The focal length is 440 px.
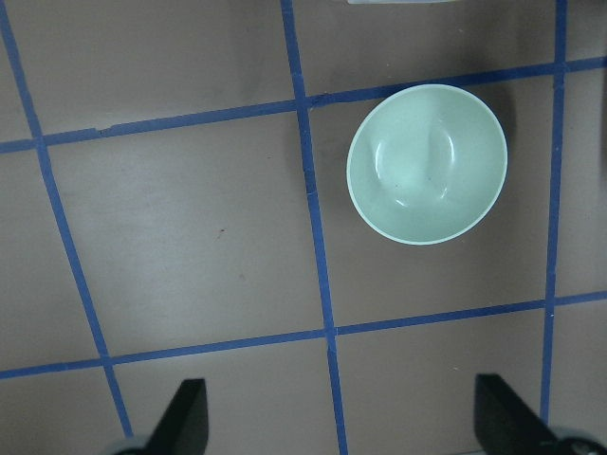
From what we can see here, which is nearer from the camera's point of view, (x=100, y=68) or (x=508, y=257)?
(x=100, y=68)

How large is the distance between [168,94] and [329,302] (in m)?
0.261

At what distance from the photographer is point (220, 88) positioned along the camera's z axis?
15.68 inches

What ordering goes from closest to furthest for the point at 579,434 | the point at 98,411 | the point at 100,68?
the point at 100,68
the point at 98,411
the point at 579,434

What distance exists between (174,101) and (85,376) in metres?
0.319

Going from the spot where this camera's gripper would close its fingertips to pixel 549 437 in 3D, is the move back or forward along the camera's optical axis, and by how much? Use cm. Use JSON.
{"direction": "back", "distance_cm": 4.8}

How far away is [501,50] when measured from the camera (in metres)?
0.396

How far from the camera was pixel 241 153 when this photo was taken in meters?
0.416

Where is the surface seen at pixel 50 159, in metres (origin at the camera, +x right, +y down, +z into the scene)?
(-0.243, -0.061, 0.412)

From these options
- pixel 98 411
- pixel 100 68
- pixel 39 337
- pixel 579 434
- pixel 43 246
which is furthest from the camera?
pixel 579 434

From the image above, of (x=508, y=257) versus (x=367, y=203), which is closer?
(x=367, y=203)

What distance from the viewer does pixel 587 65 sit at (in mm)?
402

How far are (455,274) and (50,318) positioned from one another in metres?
0.430

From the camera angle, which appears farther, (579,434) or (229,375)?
(579,434)

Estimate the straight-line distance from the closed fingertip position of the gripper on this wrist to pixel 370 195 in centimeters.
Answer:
26.9

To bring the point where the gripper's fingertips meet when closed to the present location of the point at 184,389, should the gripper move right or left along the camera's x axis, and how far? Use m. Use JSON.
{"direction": "left", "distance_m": 0.050}

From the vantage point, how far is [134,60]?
38.9 centimetres

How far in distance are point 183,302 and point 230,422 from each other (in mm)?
161

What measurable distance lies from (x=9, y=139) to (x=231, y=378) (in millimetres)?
328

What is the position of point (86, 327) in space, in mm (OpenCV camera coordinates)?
(-237, 110, 466)

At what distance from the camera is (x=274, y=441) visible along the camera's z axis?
0.519 metres

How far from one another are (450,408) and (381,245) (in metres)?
0.223

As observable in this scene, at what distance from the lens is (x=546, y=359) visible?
498mm

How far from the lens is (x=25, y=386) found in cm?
48.6

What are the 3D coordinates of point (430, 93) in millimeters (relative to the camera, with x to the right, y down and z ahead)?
(100, -109, 364)

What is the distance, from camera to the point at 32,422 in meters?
0.501

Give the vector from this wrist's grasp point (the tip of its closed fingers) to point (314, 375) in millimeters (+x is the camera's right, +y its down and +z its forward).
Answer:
(-5, 111, 334)
